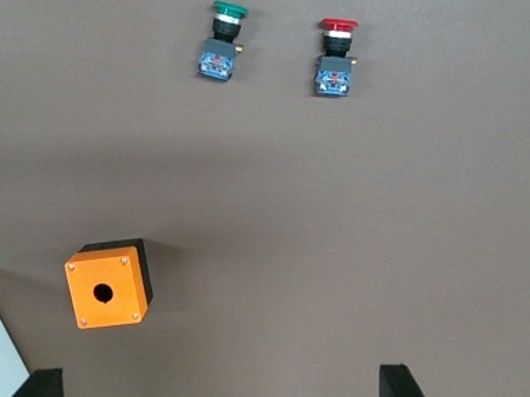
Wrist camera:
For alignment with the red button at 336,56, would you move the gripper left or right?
right
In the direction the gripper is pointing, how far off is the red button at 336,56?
approximately 0.413 m
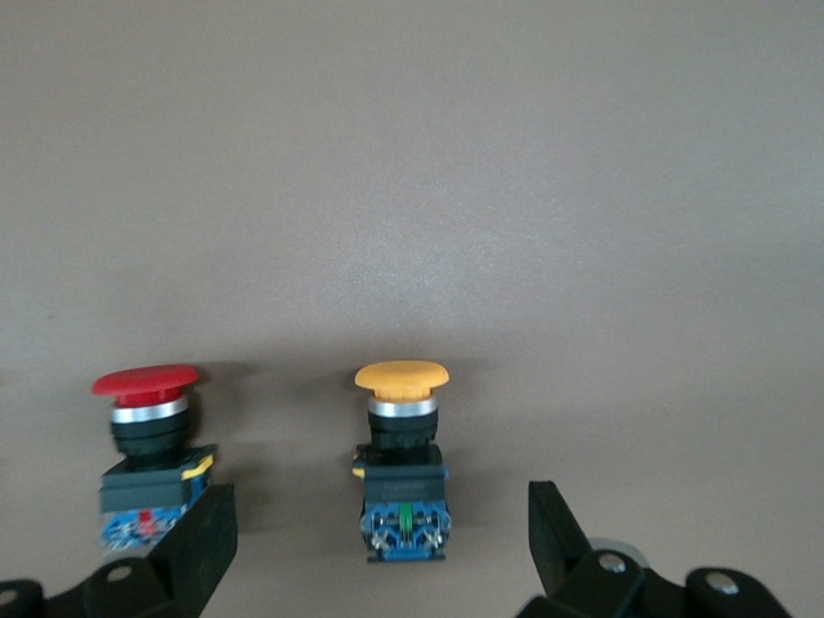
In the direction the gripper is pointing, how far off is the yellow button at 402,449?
approximately 0.044 m
